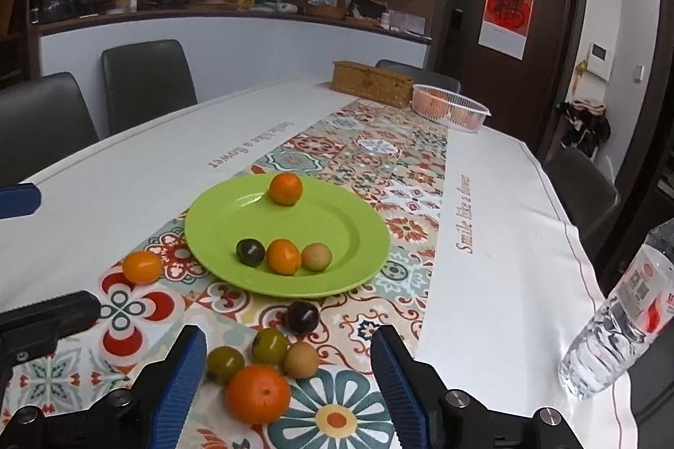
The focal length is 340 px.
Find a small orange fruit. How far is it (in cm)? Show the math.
Pixel: (284, 189)
Edges: (268, 189), (302, 189)
Size in the image = 302 − 268 = 34 px
Actual size ≈ 4.1 cm
Distance from the camera = focal length × actual size ÷ size in the image = 340 × 4.1 ÷ 34 = 41.0 cm
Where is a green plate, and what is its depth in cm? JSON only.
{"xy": [235, 208], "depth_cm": 40.2}
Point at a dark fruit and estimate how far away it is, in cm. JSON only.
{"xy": [303, 316], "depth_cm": 26.7}
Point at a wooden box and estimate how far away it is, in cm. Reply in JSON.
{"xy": [353, 78], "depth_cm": 101.1}
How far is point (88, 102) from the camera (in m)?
0.937
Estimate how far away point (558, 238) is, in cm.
46.4
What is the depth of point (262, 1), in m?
2.024
